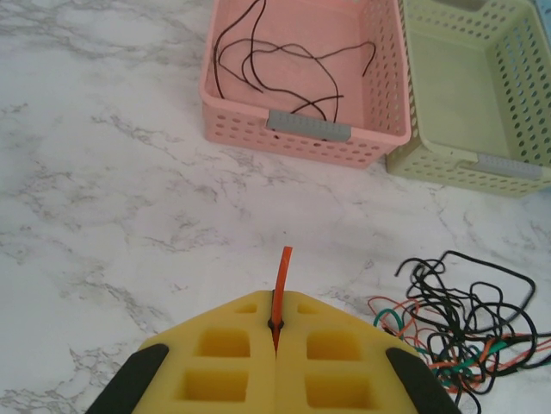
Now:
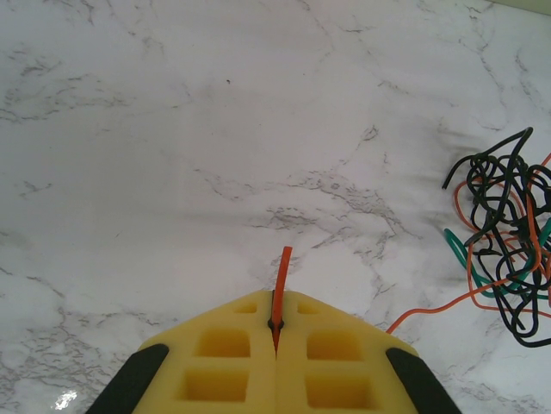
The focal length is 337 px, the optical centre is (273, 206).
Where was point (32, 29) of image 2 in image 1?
[187, 204]
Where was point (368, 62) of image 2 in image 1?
[365, 221]
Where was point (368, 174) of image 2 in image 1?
[367, 290]
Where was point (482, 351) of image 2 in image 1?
out of view
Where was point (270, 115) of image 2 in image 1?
[307, 251]
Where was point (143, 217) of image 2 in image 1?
hidden
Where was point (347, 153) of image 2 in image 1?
[353, 275]
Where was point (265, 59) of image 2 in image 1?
[305, 219]
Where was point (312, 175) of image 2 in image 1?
[332, 288]
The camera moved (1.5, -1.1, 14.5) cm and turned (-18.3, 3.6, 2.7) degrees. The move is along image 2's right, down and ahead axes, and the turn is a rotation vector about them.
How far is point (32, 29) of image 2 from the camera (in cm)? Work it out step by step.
Same point in image 1: (187, 204)
Lens distortion: small
Without the rotation = (187, 204) rotated by (18.3, -3.6, -2.7) degrees = (156, 96)
Shift in x = 156 - 32 = 124 px
Pixels from centre = 156 - 273 = -117 px
Depth = (focal length * move right - pixels from centre * move ahead) / shift = (337 * 1.5 - (-117) * 14.5) / 124 = (505.5 - (-1696.5)) / 124 = 2202 / 124 = 17.8 cm
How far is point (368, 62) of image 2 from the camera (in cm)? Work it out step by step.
Same point in image 1: (365, 221)
Lens distortion: small
Without the rotation = (365, 221) rotated by (18.3, -3.6, -2.7) degrees = (344, 108)
Shift in y = 108 - 62 = 46 px
Pixels from centre = 108 - 206 = -98 px
Depth = (focal length * move down - pixels from centre * move ahead) / shift = (337 * (-1.1) - (-98) * 14.5) / 46 = (-370.7 - (-1421)) / 46 = 1050.3 / 46 = 22.8 cm
